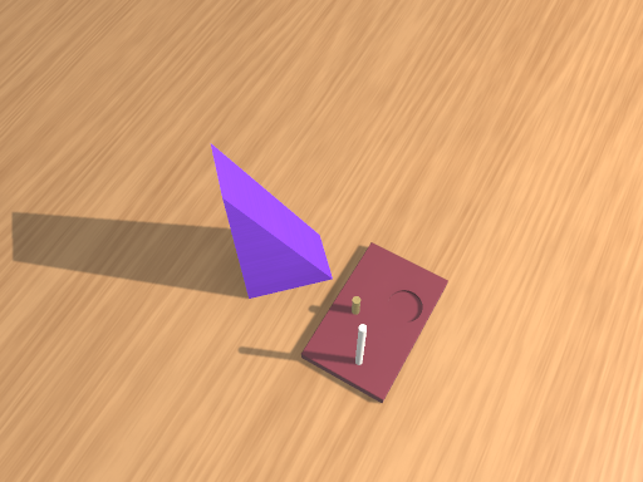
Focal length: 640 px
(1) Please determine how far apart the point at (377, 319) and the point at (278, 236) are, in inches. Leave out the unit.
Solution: 4.3
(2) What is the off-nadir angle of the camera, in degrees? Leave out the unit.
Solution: 30
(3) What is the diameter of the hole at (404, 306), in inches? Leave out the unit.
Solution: 1.1
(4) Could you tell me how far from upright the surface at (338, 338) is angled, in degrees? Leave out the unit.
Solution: 90
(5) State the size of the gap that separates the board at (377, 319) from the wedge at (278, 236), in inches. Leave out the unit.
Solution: 0.5
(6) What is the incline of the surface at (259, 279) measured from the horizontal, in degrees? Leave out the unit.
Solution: 90
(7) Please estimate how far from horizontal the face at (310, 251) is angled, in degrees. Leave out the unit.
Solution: 65
